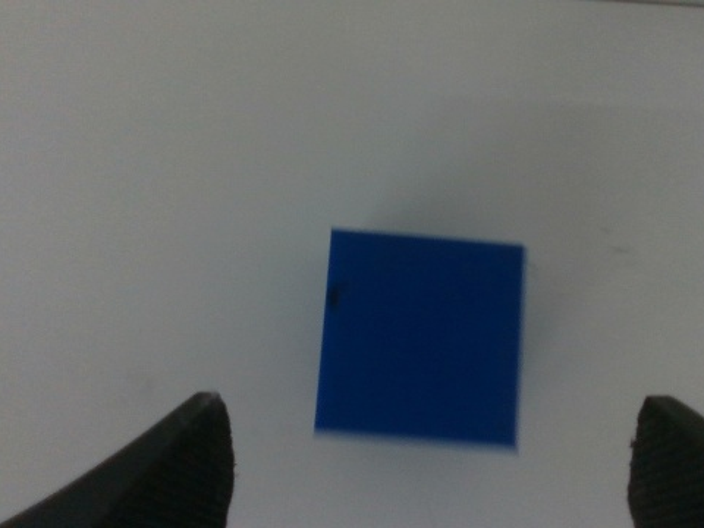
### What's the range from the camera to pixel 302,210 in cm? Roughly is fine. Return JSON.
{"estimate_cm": 22}

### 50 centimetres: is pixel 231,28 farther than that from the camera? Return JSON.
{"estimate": false}

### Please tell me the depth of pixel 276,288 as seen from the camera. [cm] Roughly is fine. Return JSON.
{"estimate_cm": 22}

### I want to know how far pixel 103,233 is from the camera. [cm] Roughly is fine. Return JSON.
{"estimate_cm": 23}

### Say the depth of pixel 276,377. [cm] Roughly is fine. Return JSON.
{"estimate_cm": 22}

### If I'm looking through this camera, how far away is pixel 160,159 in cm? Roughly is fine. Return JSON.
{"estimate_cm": 23}

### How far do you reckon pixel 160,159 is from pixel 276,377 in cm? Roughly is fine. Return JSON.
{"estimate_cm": 8}

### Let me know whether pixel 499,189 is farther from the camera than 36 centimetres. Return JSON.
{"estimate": false}

